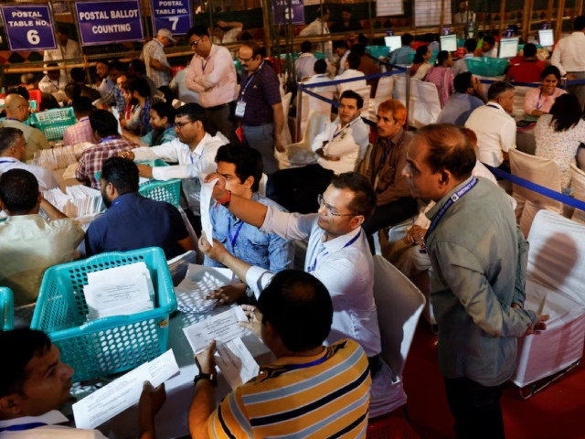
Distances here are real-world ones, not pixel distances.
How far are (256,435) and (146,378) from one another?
525mm

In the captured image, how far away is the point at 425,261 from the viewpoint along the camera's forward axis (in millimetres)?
2781

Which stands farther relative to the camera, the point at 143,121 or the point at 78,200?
the point at 143,121

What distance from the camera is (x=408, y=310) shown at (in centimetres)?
188

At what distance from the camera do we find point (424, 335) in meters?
2.95

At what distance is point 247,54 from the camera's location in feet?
15.5

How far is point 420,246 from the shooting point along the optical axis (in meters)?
2.78

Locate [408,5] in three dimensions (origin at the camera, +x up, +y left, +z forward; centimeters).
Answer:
(563, -305, 1295)

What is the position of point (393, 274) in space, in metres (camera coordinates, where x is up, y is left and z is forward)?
(-0.23, -0.42, 2.03)

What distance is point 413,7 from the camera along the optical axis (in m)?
12.3

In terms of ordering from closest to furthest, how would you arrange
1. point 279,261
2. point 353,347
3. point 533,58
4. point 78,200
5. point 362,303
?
point 353,347
point 362,303
point 279,261
point 78,200
point 533,58

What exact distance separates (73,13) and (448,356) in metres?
7.87

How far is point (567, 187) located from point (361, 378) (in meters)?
3.31

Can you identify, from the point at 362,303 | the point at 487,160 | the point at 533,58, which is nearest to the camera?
the point at 362,303

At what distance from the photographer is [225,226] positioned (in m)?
2.48

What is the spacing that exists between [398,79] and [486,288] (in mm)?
6388

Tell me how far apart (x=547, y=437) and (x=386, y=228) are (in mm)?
1553

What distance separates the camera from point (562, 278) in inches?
98.0

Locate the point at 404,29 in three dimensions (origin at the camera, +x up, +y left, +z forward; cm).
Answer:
(485, -286, 1254)

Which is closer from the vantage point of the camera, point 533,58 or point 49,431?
point 49,431

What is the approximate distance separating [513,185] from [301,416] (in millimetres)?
3312

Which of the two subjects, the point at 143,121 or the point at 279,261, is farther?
the point at 143,121

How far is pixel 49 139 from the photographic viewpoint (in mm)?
5301
